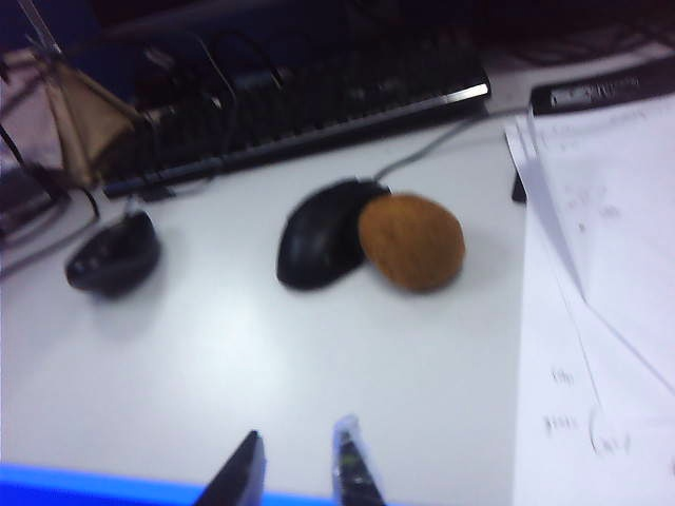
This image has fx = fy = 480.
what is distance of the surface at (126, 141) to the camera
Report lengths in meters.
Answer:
0.569 m
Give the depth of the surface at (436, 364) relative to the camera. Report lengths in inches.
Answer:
10.2 in
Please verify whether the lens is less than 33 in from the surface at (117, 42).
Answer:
yes
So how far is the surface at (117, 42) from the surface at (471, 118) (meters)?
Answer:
0.441 m
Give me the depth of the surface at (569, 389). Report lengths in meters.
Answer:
0.227 m
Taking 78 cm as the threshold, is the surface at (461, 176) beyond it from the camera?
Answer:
no
